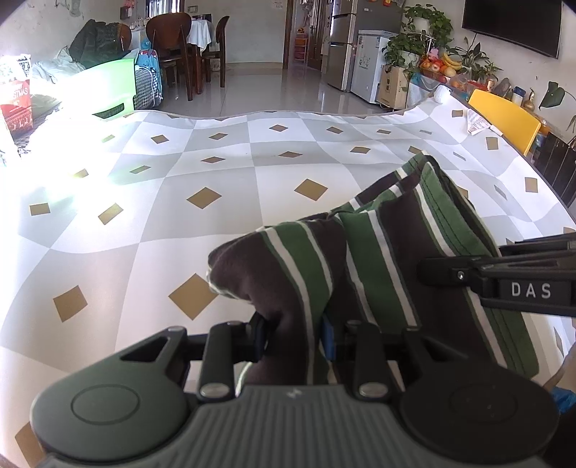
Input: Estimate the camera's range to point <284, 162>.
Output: 52.4 centimeters
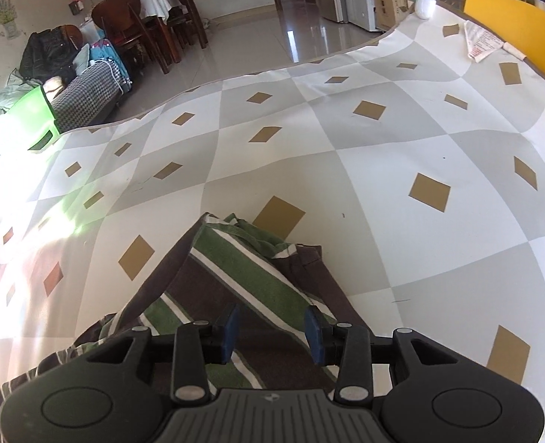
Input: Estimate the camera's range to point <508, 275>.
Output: 18.3 centimeters
